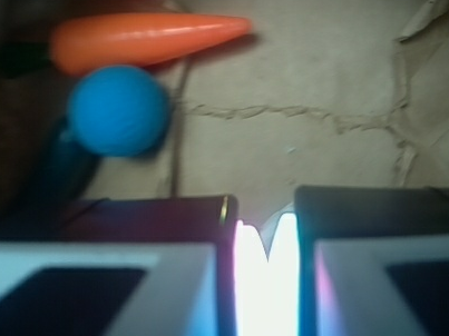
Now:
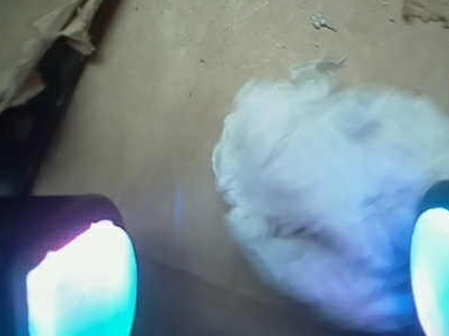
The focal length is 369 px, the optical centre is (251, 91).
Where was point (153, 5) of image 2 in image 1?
[196, 169]
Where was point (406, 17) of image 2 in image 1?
[338, 130]
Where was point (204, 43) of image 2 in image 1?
[231, 183]
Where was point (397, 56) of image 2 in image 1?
[339, 156]
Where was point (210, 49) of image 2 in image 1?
[235, 185]
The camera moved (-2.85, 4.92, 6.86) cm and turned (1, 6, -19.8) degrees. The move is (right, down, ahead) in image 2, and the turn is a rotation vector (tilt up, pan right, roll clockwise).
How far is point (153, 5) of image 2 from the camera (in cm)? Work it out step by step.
Same point in image 1: (196, 169)
Lens distortion: small
Without the rotation = (196, 169) rotated by (-1, -6, 19.8) degrees = (131, 147)
Parallax in y = 147 − 5 = 142 px
Pixels from centre = 147 − 91 = 56 px
Depth = (focal length × move down − pixels from centre × move ahead) / parallax = (369 × 4.92 − 56 × 6.86) / 142 = (1815.48 − 384.16) / 142 = 1431.32 / 142 = 10.1 cm
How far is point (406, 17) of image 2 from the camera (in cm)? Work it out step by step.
Same point in image 1: (338, 130)
Lens distortion: small
Without the rotation = (338, 130) rotated by (-1, -6, 19.8) degrees = (280, 156)
Parallax in y = 156 − 17 = 139 px
Pixels from centre = 156 − 91 = 65 px
Depth = (focal length × move down − pixels from centre × move ahead) / parallax = (369 × 4.92 − 65 × 6.86) / 139 = (1815.48 − 445.9) / 139 = 1369.58 / 139 = 9.9 cm
